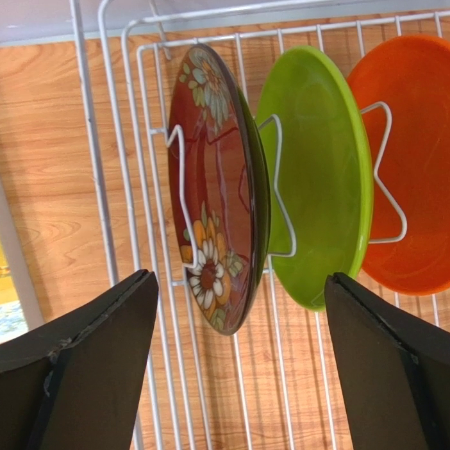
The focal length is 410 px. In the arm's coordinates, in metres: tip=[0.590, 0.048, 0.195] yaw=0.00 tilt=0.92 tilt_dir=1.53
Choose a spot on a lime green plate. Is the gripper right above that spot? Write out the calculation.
Lime green plate: at (325, 178)
Spot straight below the gripper: (234, 270)
Gap right in the picture: about 0.046 m
Gap up in the picture: about 0.044 m
Picture right, in the arm's axes = (cos(yaw), sin(yaw)) = (cos(0.00), sin(0.00)) = (1.000, 0.000)
Picture up, in the arm's axes = (-sin(yaw), cos(yaw)) = (0.000, 1.000)
Move = gap right * picture right + gap up * picture up = 0.046 * (1.000, 0.000) + 0.044 * (0.000, 1.000) = (0.046, 0.044) m
Target = tip + move = (0.590, 0.048) + (0.046, 0.044) = (0.636, 0.092) m
Distance to move = sqrt(0.046^2 + 0.044^2) = 0.064 m
Lined up (within 0.02 m)? 0.064 >= 0.02, so no
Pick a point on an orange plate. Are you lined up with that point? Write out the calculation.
Orange plate: at (445, 162)
Spot straight below the gripper: (234, 270)
Gap right in the picture: about 0.110 m
Gap up in the picture: about 0.054 m
Picture right, in the arm's axes = (cos(yaw), sin(yaw)) = (cos(0.00), sin(0.00)) = (1.000, 0.000)
Picture up, in the arm's axes = (-sin(yaw), cos(yaw)) = (0.000, 1.000)
Move = gap right * picture right + gap up * picture up = 0.110 * (1.000, 0.000) + 0.054 * (0.000, 1.000) = (0.110, 0.054) m
Target = tip + move = (0.590, 0.048) + (0.110, 0.054) = (0.700, 0.102) m
Distance to move = sqrt(0.110^2 + 0.054^2) = 0.123 m
Lined up (within 0.02 m)? 0.123 >= 0.02, so no
